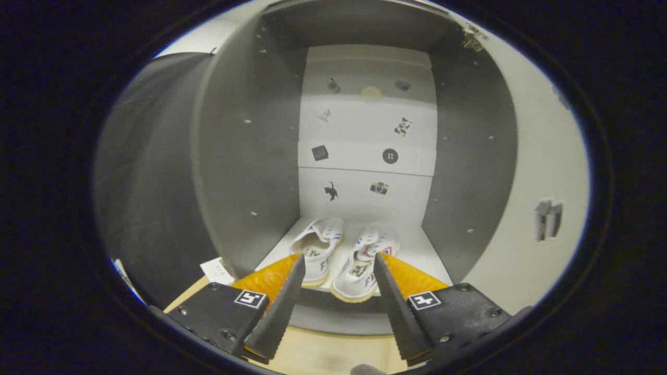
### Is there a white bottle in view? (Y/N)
N

